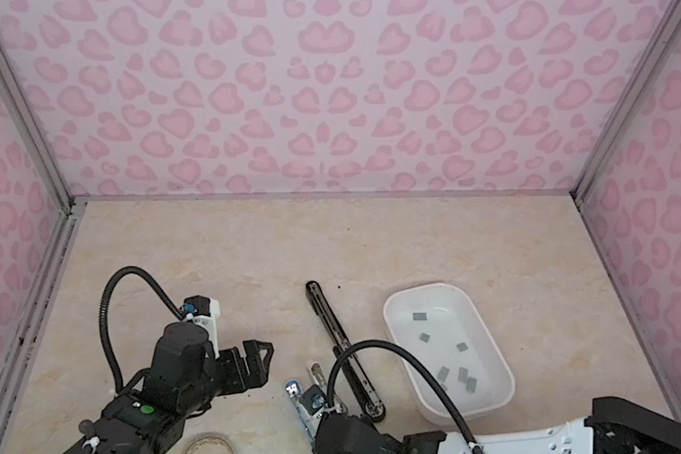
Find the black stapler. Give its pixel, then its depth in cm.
(314, 291), 103.9 cm
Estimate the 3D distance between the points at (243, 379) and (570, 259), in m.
0.761
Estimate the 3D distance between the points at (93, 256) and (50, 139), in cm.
26.6
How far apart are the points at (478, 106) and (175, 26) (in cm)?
61.0
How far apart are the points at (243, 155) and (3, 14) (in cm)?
50.9
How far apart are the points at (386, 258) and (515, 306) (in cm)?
26.5
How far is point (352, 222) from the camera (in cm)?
119.4
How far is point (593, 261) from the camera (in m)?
1.120
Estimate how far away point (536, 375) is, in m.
0.958
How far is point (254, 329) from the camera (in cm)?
102.7
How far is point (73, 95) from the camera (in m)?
1.070
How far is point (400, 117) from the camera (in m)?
1.113
